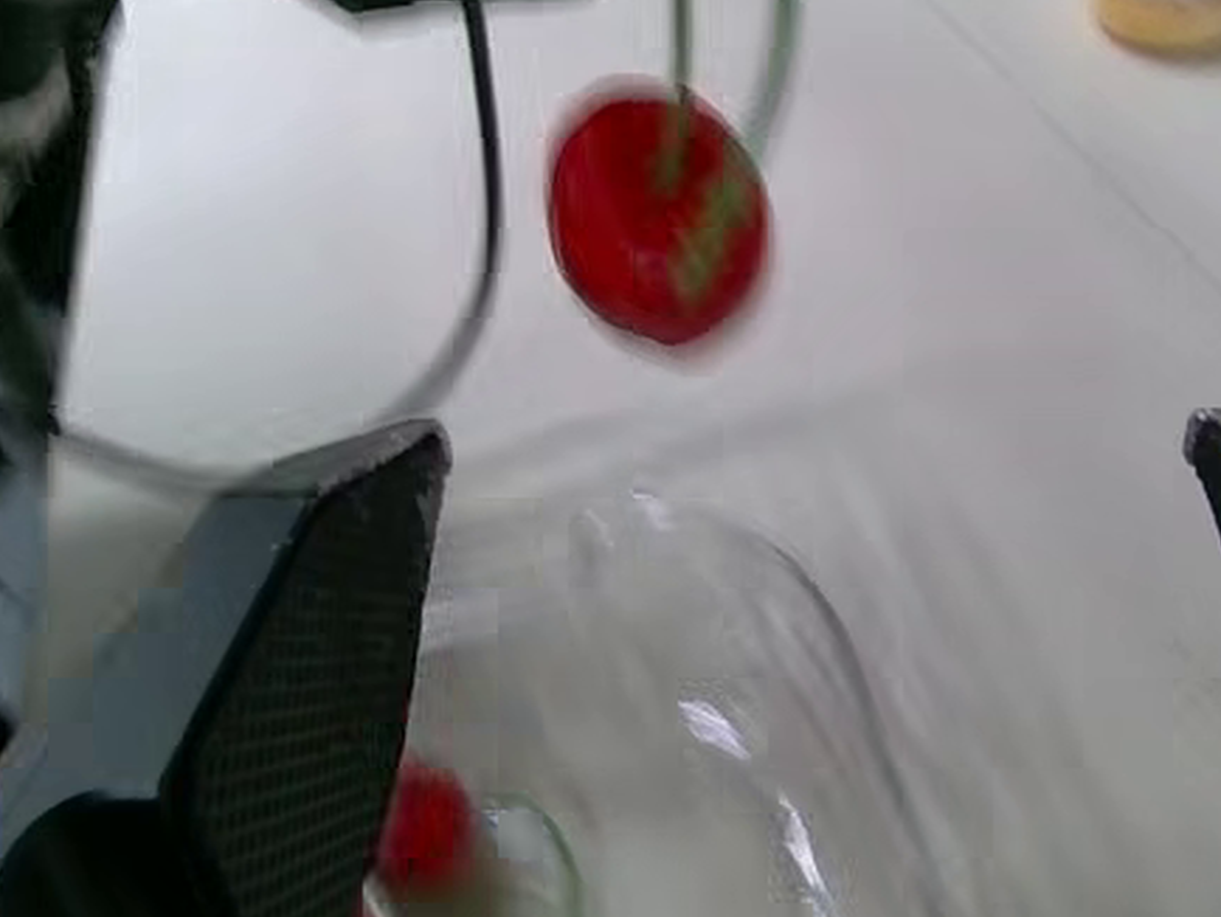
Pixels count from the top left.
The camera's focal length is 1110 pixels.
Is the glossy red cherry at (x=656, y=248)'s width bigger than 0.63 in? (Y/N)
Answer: Y
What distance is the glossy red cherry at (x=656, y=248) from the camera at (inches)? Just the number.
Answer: 5.1
